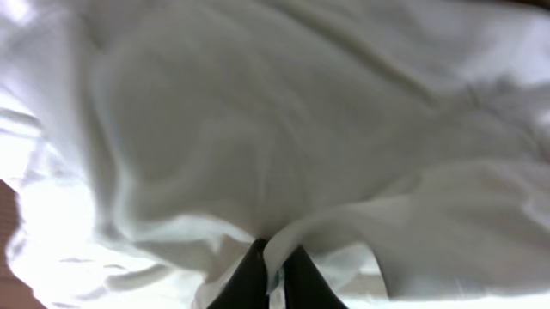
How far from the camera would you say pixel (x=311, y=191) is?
around 5 in

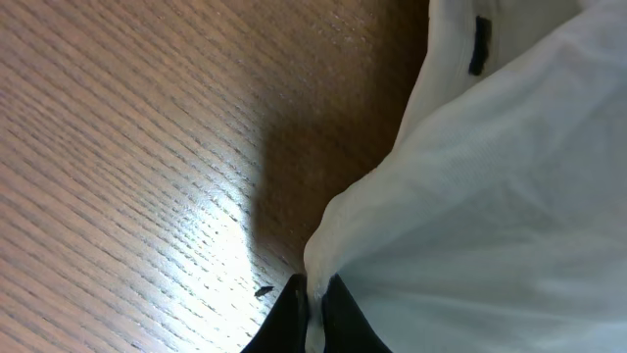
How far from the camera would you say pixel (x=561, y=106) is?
around 4 in

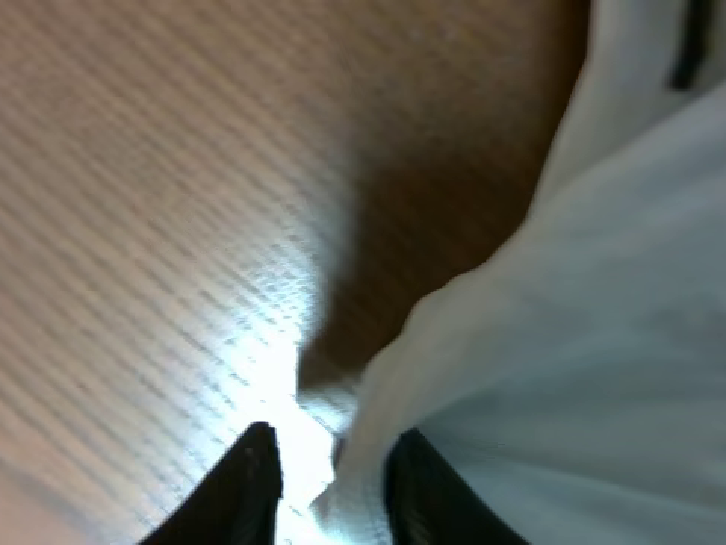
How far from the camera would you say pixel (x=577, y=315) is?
around 4 in

